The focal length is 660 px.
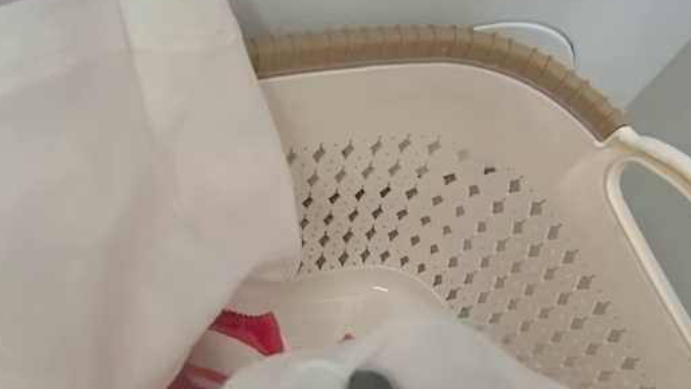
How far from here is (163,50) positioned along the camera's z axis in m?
0.175

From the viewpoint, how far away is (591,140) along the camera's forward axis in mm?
222

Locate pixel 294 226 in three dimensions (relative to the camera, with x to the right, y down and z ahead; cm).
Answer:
(-1.6, 1.1, 20.7)

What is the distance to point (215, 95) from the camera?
0.605 ft

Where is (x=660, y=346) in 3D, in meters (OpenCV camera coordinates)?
(0.107, 0.052, 0.214)

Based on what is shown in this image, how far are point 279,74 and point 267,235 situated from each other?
0.050m

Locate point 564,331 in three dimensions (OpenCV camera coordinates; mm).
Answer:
(83, 53, 244)

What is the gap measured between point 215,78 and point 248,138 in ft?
0.062

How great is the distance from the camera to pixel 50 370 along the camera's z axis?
0.476 feet

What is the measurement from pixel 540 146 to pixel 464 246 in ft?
0.186

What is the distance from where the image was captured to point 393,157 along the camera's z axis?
24.7cm

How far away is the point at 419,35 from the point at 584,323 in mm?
119

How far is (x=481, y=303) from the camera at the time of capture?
0.902ft

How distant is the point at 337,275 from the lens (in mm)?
283

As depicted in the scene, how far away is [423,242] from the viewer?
0.277m

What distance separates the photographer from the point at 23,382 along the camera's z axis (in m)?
0.143

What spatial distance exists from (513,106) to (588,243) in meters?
0.055
